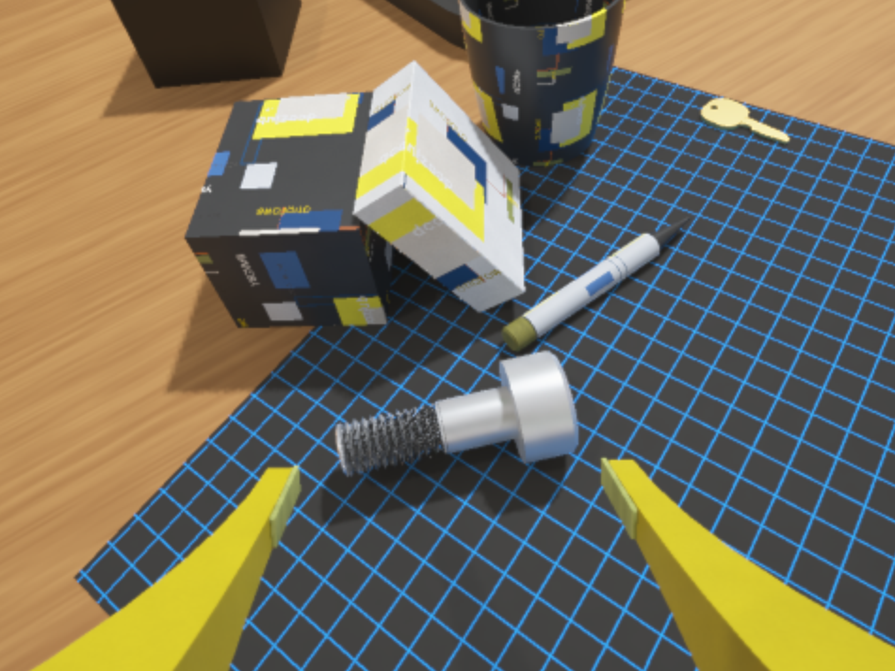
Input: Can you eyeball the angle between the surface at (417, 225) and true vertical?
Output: 0 degrees
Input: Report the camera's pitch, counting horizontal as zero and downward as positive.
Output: 55 degrees
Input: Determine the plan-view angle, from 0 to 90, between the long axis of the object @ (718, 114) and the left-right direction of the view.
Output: 47 degrees
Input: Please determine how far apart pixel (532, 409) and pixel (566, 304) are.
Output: 7.0 cm
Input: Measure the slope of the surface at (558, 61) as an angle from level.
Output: 87 degrees
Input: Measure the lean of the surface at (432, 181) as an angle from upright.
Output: 34 degrees
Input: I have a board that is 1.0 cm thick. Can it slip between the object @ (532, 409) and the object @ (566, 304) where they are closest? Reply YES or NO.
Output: YES
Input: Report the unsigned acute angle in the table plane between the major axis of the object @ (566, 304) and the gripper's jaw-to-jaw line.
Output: 34 degrees
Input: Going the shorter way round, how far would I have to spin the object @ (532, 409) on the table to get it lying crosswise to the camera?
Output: 11 degrees
